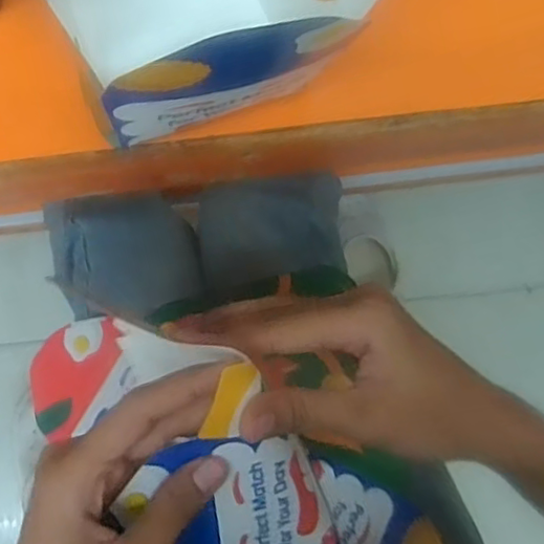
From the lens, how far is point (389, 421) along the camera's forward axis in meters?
0.298

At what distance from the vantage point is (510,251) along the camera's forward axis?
1.120 m

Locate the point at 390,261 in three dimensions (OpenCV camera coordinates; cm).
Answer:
(17.3, -2.8, 107.4)

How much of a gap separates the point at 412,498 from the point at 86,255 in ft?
0.996

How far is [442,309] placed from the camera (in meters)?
1.109

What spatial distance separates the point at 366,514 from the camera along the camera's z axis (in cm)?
48.5

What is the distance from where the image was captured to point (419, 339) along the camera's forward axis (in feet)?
1.029

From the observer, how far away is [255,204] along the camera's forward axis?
0.564 metres

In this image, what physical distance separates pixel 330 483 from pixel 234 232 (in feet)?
0.632

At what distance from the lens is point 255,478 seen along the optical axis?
312mm

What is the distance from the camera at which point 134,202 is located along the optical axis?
562mm

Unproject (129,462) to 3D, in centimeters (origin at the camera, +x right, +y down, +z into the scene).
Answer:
(-6.2, 7.6, 28.3)

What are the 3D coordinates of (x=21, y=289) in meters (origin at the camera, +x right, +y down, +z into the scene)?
(-0.429, 0.027, 1.068)

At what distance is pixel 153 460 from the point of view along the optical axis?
301 millimetres
